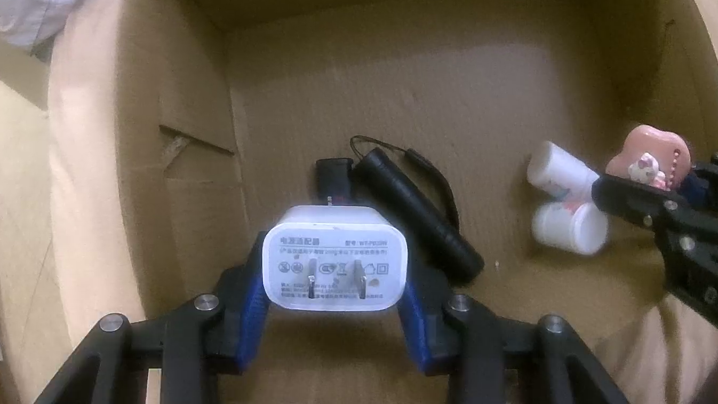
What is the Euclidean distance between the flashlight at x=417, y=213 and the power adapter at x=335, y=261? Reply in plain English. Just about 8.2 cm.
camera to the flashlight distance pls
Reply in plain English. It's about 15.7 cm away.
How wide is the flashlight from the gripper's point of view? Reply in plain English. I'd estimate 1.6 cm.
